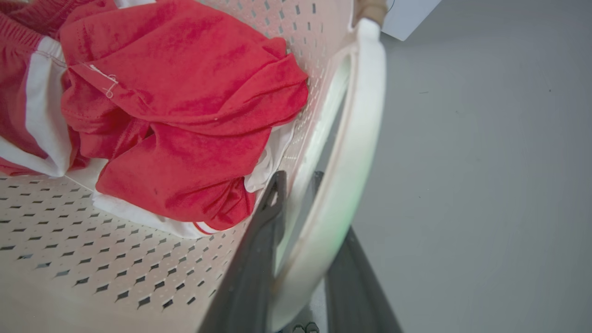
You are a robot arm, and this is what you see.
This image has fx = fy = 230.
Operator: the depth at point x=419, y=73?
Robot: roughly 447 mm
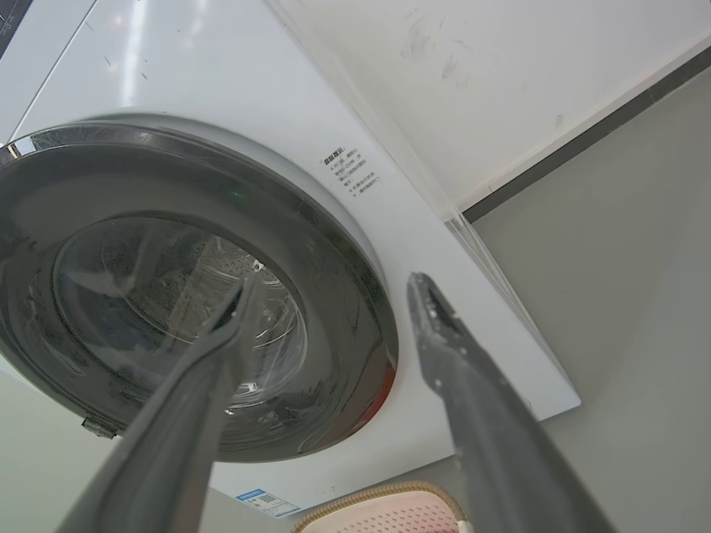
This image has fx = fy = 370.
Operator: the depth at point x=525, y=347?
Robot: roughly 462 mm
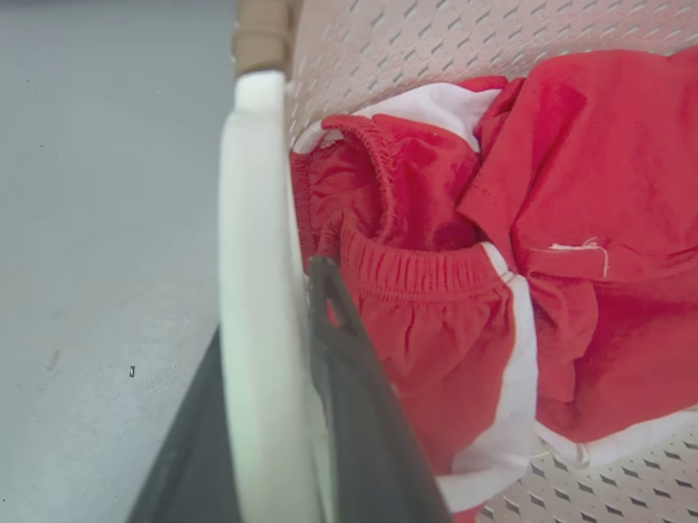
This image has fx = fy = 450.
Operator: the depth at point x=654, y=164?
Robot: roughly 222 mm
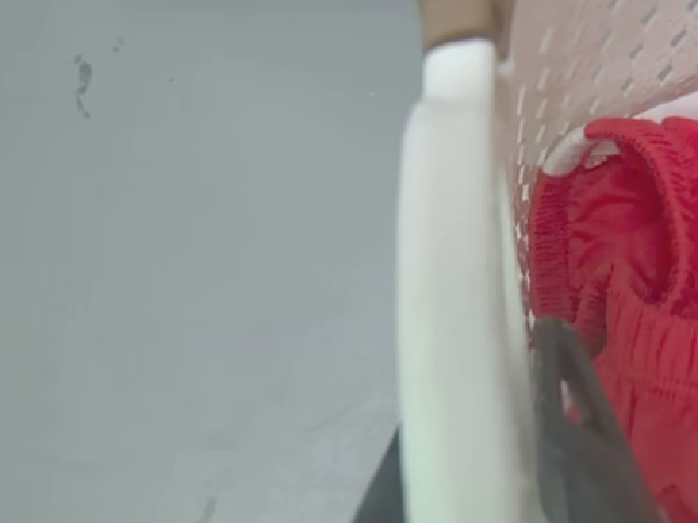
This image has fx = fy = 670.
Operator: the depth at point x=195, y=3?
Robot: roughly 481 mm
